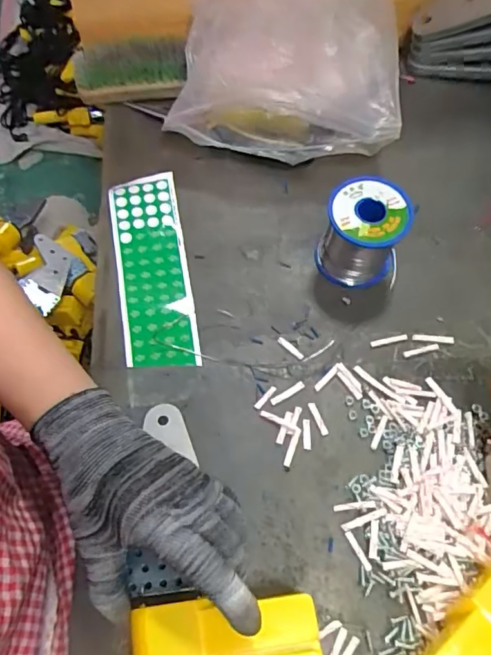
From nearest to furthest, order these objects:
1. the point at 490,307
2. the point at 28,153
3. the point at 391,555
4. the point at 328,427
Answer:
the point at 391,555 < the point at 328,427 < the point at 490,307 < the point at 28,153

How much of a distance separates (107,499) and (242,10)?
1.446 feet

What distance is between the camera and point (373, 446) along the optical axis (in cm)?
39.0

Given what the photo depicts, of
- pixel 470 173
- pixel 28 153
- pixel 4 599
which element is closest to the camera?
pixel 4 599

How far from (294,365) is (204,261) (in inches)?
4.96

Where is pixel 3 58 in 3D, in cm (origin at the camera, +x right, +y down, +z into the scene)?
(-77.4, -85.1, 167.6)

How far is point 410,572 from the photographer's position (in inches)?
13.65

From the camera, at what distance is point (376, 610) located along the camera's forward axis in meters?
0.339

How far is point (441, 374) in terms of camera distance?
1.387ft

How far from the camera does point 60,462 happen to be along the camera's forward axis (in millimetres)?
308

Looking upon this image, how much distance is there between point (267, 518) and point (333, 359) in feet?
0.459

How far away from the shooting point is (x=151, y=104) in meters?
0.539

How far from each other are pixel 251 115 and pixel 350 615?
425mm

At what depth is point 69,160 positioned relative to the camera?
157.6 centimetres

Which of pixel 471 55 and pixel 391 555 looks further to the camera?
pixel 471 55

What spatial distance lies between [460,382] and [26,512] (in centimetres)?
35.1

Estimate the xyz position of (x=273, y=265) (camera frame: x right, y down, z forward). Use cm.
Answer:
(2.4, -5.3, 46.2)

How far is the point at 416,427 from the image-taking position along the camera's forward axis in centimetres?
39.6

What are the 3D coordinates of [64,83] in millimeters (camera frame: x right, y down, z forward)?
(-551, -731, 1592)

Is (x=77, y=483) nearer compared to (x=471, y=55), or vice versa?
(x=77, y=483)

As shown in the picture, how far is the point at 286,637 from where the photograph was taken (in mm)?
287

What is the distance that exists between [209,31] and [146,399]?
33.2 cm
